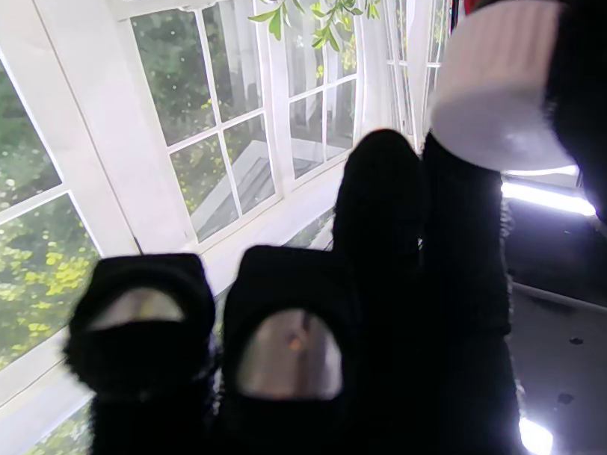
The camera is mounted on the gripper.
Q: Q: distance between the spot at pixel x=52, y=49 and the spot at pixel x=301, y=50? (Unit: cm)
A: About 40.8 cm.
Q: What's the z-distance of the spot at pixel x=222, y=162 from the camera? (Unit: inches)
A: Depth: 26.0 in.
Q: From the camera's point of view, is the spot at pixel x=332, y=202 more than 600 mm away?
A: yes
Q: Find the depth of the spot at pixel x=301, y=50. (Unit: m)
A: It's roughly 0.706 m from the lens.
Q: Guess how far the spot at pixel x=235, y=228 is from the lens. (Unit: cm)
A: I'd estimate 74.6 cm.
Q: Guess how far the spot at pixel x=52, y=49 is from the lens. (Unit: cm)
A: Roughly 40.8 cm from the viewpoint.
